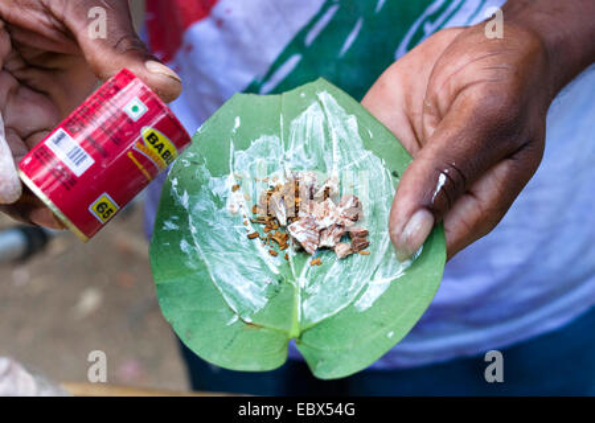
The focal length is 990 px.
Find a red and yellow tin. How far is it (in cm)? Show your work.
Position in the image: (103, 153)
Edges: (48, 205), (161, 102)
Apparent size = √((161 − 48)² + (205 − 102)²) = 153 px
Physical size ≈ 6.1 cm
Depth = focal length × physical size / apparent size = 990 × 6.1 / 153 = 39.5 cm
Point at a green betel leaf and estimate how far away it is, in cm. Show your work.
Position in the image: (280, 288)
Edges: (254, 95), (317, 376)
Apparent size = √((317 − 254)² + (376 − 95)²) = 288 px
Physical size ≈ 12.5 cm
Depth = focal length × physical size / apparent size = 990 × 12.5 / 288 = 43.0 cm
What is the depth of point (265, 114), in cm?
46.6
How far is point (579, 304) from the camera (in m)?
0.513
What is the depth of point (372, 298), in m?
0.413
